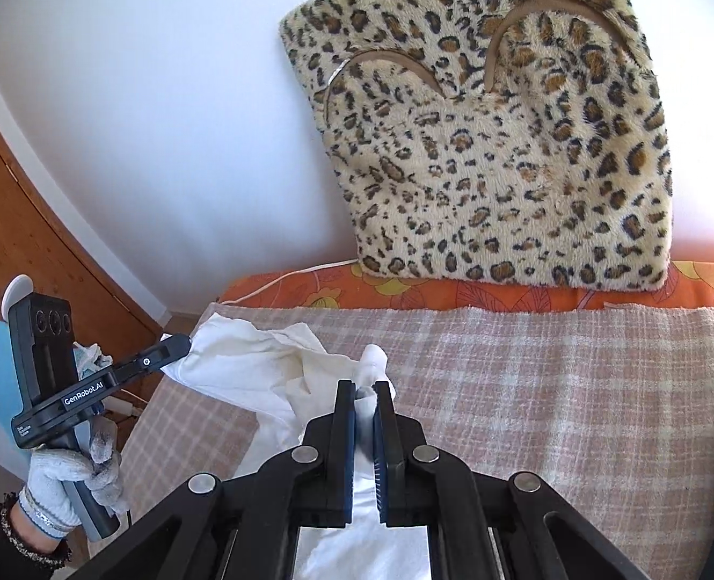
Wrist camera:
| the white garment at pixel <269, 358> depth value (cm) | 20 |
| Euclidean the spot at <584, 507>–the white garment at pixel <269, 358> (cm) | 24 |
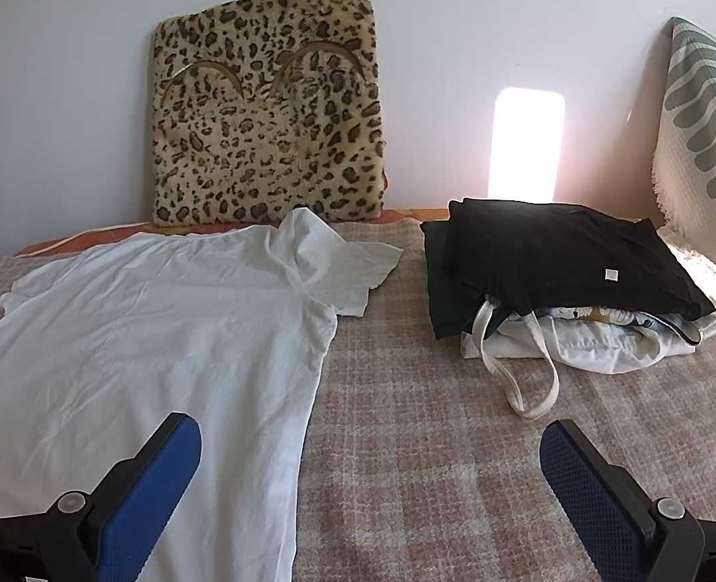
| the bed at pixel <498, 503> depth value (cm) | 21 |
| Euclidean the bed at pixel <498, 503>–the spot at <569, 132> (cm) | 67 |
